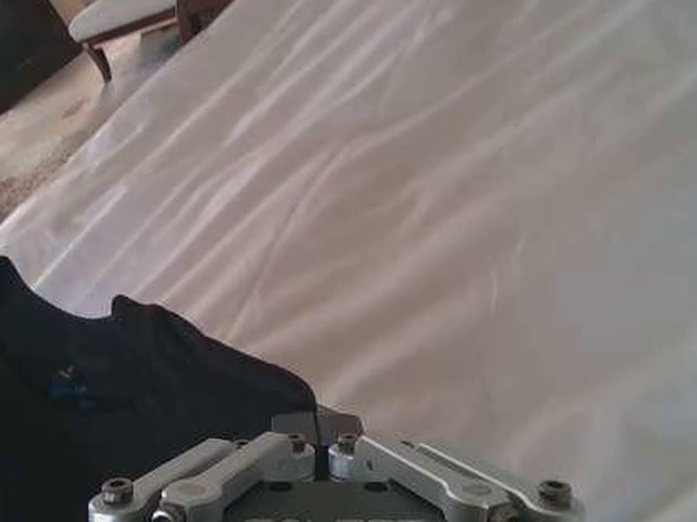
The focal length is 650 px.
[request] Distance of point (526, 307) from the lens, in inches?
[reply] 14 in
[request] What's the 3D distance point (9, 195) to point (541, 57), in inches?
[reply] 117 in
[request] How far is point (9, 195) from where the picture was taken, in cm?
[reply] 295 cm
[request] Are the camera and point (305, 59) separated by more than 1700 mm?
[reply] no
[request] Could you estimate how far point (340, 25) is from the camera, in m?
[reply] 0.82 m
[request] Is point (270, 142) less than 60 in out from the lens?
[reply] yes
